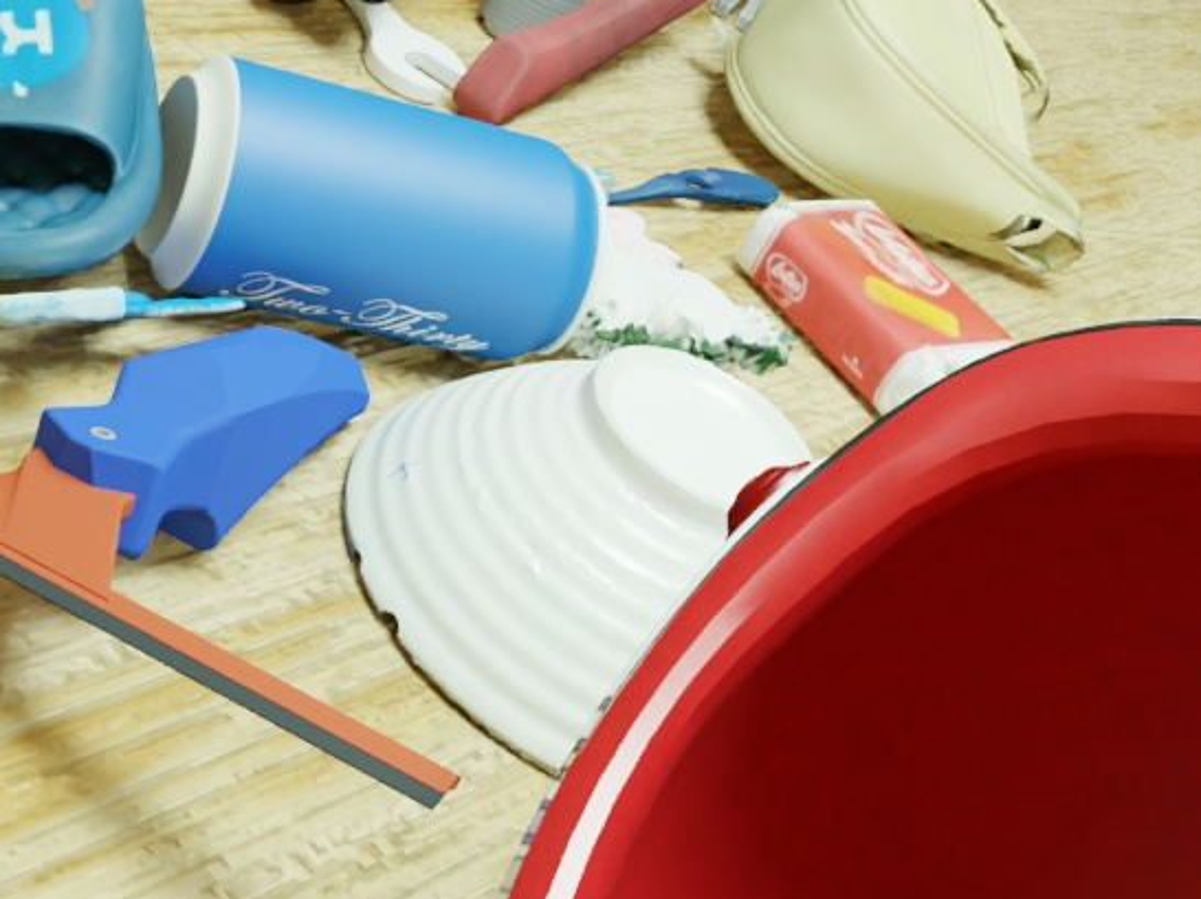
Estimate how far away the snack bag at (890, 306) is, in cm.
82.4
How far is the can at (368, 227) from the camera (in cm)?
67.8
